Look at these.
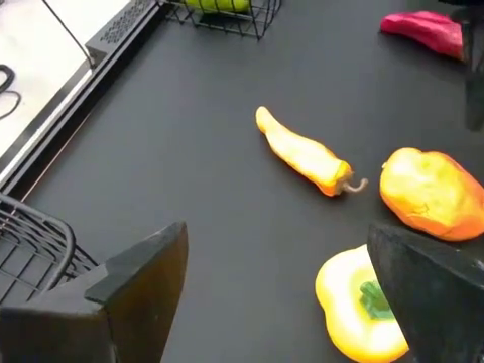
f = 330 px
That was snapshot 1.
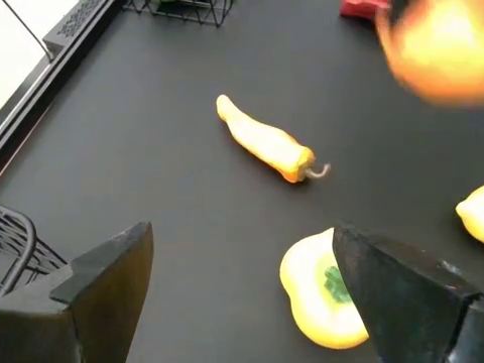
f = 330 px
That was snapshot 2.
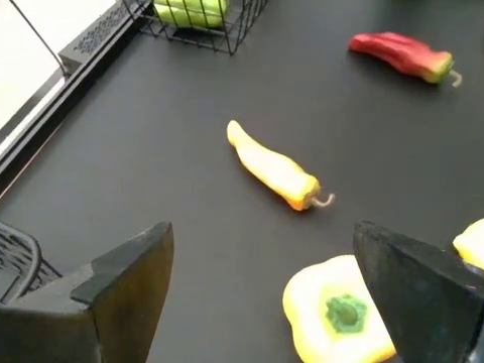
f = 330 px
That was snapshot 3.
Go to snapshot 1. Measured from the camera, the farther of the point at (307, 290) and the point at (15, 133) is the point at (15, 133).
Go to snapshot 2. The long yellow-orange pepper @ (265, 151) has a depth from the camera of 31.3 cm.
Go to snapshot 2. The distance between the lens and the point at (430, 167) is 32.8 cm.
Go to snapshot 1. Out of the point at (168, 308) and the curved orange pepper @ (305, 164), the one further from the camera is the curved orange pepper @ (305, 164).
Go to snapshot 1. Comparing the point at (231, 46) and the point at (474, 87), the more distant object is the point at (231, 46).
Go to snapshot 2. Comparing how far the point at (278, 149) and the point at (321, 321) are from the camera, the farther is the point at (278, 149).
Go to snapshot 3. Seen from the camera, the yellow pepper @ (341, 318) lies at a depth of 20.9 cm.
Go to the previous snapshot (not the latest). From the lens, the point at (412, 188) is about 31.8 cm away.
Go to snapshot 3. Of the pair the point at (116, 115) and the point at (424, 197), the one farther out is the point at (116, 115).
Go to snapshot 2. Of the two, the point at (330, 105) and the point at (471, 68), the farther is the point at (330, 105).
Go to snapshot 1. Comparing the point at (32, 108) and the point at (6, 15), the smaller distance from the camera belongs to the point at (32, 108).
